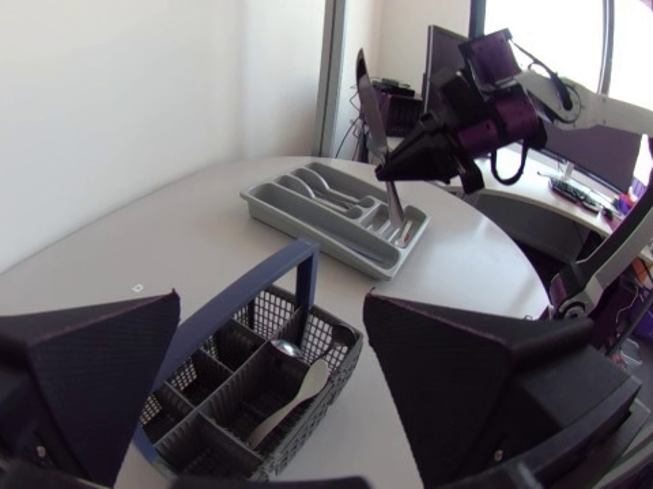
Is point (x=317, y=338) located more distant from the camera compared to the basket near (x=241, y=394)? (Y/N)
Y.
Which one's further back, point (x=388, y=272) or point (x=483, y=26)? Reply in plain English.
Measured from the camera, the farther of point (x=388, y=272) and point (x=483, y=26) is point (x=483, y=26).
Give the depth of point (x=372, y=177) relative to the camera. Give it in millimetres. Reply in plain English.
Point (x=372, y=177) is at a depth of 942 mm.
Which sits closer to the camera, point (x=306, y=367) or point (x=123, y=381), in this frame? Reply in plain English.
Looking at point (x=306, y=367) and point (x=123, y=381), what sits nearer the lens is point (x=123, y=381).
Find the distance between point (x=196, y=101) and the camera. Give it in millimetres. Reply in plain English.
In this image, the depth of point (x=196, y=101) is roughly 724 mm.
